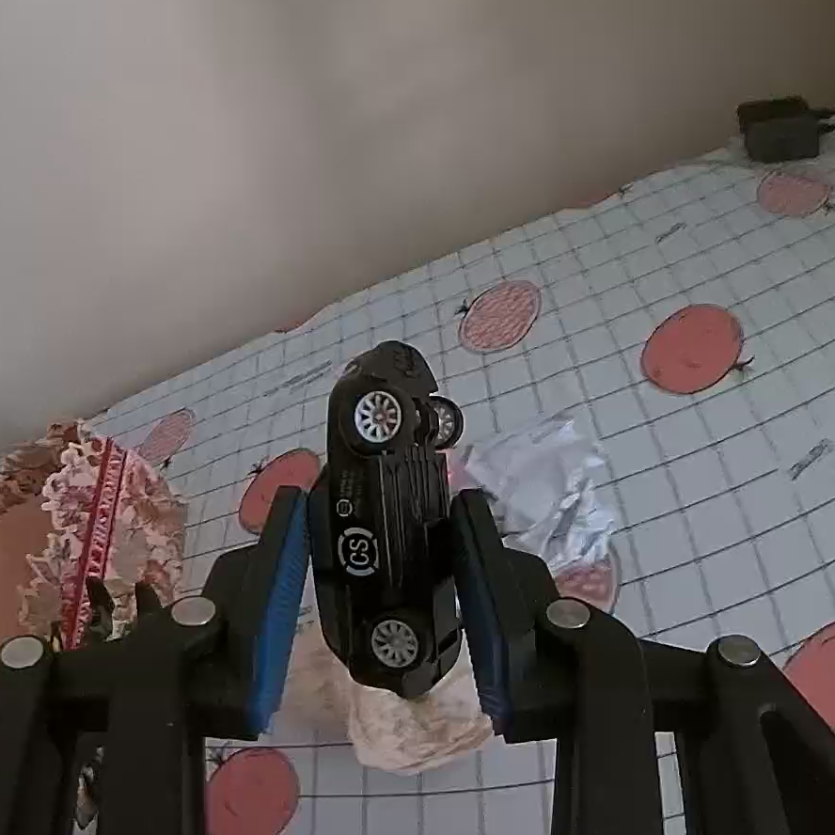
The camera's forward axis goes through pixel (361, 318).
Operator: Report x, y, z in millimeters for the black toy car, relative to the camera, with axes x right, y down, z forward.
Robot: (3, 33, 104)
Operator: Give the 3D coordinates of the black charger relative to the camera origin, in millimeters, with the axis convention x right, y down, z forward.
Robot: (320, -173, 350)
